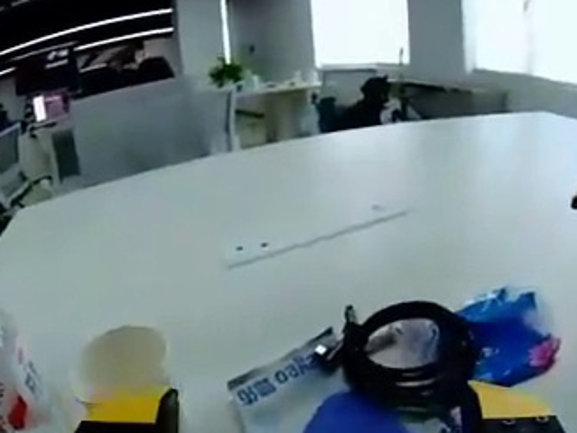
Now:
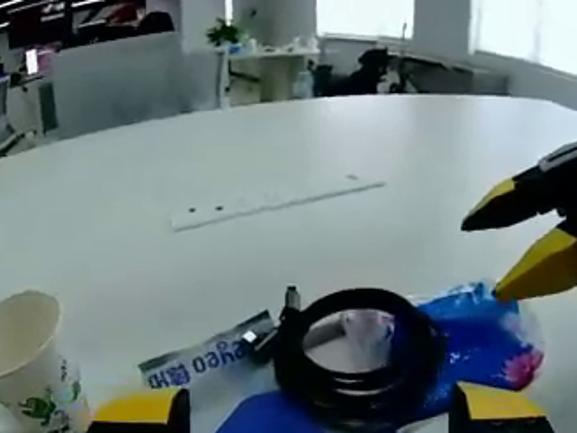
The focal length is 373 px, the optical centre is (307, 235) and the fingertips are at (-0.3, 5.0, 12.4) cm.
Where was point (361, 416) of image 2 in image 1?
[420, 402]
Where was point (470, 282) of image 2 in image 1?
[493, 289]
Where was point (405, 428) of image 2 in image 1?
[455, 409]
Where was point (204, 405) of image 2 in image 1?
[291, 408]
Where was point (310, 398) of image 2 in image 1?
[377, 393]
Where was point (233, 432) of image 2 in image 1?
[318, 426]
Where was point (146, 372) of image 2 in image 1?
[235, 387]
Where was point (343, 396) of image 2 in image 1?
[404, 388]
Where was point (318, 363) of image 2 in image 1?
[381, 364]
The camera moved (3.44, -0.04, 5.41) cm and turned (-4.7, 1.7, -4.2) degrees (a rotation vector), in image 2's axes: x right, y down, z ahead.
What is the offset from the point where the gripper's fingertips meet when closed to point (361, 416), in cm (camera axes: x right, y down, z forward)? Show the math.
Match in image 1: (420, 402)
Lens distortion: too large to triangulate
Depth ≈ 19.7 cm
Right of the camera ≈ 3.1 cm
Down from the camera ≈ 10.5 cm
From the fingertips = (right, down, depth) - fingertips = (3.1, 10.5, 19.7) - (-0.3, 5.0, 12.4) = (3.4, 5.5, 7.3) cm
Would closing now pinch that exact spot? no
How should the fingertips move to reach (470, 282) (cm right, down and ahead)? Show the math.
Match in image 1: (493, 289)
Lens distortion: too large to triangulate
Depth ≈ 31.6 cm
Right of the camera ≈ 14.9 cm
Down from the camera ≈ 4.3 cm
From the fingertips = (right, down, depth) - fingertips = (14.9, 4.3, 31.6) - (-0.3, 5.0, 12.4) = (15.2, -0.7, 19.2) cm
Would closing now pinch that exact spot? no
